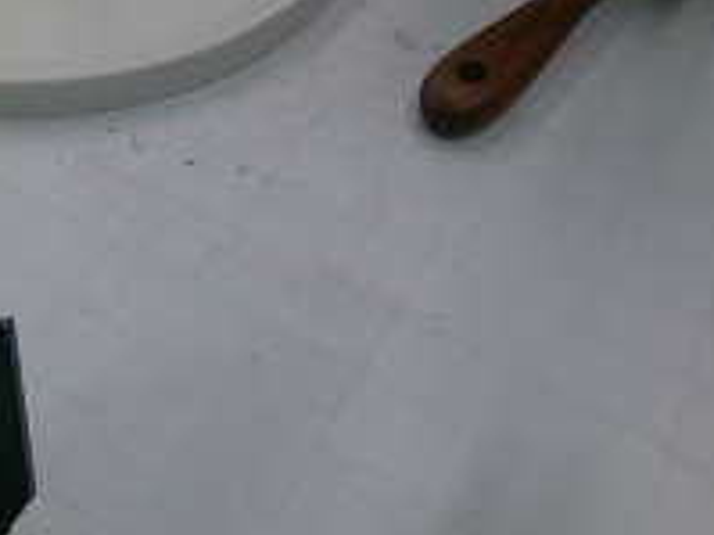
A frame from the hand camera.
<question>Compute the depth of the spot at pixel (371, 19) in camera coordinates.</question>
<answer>Depth: 25.5 centimeters.</answer>
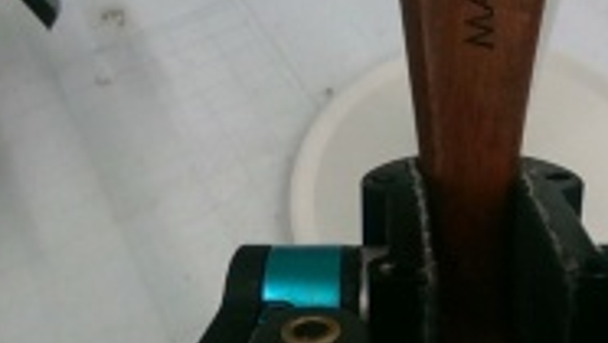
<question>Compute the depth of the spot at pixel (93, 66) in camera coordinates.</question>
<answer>Depth: 45.2 centimeters.</answer>
